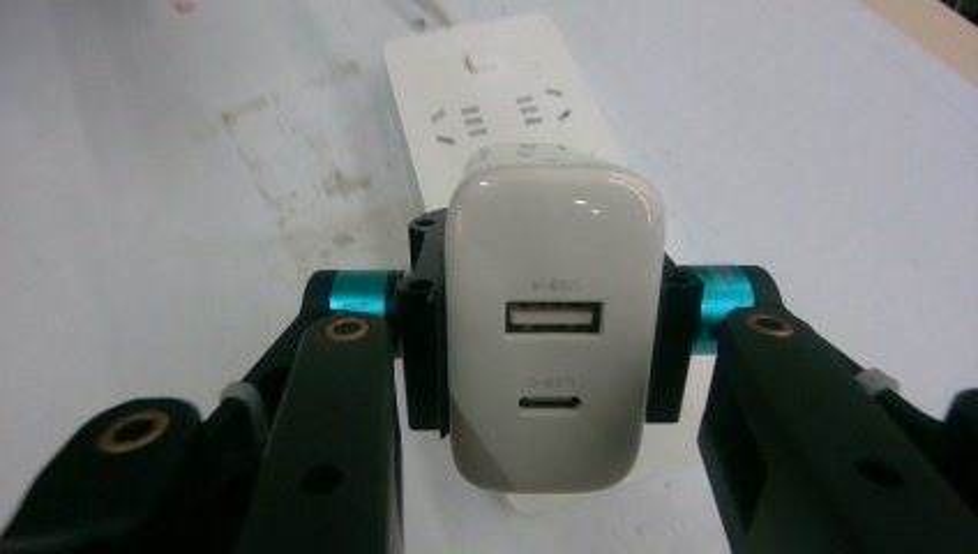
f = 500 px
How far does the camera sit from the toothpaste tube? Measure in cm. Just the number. no toothpaste tube visible
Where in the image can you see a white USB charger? (554,335)
